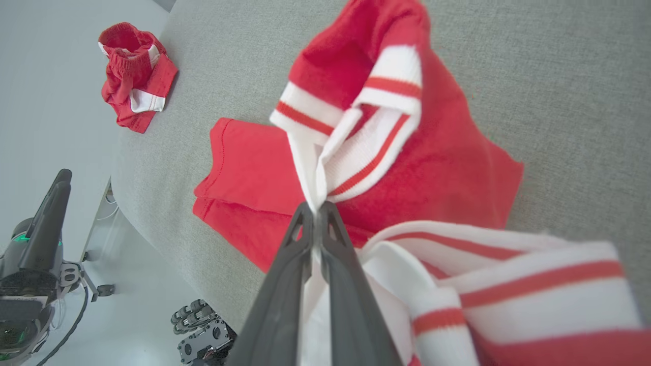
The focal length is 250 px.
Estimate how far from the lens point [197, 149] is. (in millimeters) roughly 316 millimeters
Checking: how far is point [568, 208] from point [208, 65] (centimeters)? roughly 39.6 centimeters
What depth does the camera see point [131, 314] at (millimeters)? roughly 881 millimeters
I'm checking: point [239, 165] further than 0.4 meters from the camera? no
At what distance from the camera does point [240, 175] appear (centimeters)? roughly 24.4 centimeters
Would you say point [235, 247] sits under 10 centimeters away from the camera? no
